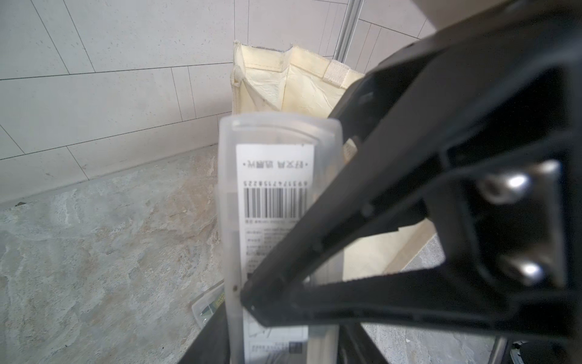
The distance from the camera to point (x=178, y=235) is 394 millimetres.
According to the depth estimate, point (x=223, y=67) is 512 millimetres from the camera.
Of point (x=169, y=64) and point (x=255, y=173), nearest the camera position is point (x=255, y=173).
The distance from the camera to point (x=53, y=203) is 399 millimetres.
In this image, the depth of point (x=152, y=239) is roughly 382 millimetres.
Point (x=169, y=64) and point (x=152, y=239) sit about 349 millimetres from each other.
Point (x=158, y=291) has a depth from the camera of 330 millimetres.
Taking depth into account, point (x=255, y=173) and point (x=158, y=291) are 361 millimetres apart.
